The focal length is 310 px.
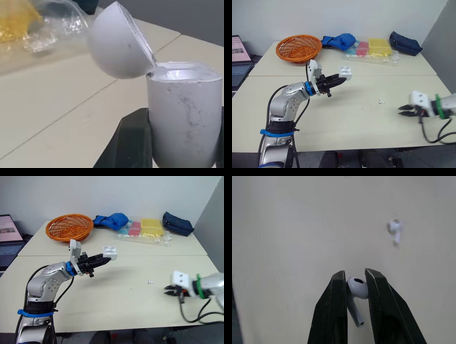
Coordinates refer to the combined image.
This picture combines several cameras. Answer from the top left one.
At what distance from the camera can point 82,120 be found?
0.35m

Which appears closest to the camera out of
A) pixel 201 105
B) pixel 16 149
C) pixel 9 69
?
pixel 201 105

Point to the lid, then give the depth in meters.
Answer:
(116, 45), 0.089 meters

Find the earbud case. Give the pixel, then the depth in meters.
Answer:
(184, 123), 0.076 meters

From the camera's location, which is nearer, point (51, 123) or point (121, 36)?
point (121, 36)

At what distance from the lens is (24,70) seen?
434 mm

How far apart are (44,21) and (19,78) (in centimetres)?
12.5

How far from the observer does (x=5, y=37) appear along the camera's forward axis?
474mm

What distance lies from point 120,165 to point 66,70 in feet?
1.26

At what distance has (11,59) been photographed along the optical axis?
453 millimetres

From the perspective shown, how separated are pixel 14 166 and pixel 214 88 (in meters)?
0.24

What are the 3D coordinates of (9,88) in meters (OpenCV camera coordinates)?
(-0.121, 0.005, 0.393)

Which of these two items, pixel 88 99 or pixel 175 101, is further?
pixel 88 99

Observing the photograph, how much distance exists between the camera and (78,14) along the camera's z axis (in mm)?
537

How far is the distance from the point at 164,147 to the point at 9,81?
1.167 feet

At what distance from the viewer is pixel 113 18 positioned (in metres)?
0.09

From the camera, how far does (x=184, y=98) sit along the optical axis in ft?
0.24

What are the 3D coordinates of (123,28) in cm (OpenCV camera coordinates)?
(0.4, -1.6, 8.7)

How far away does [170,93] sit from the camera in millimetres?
76
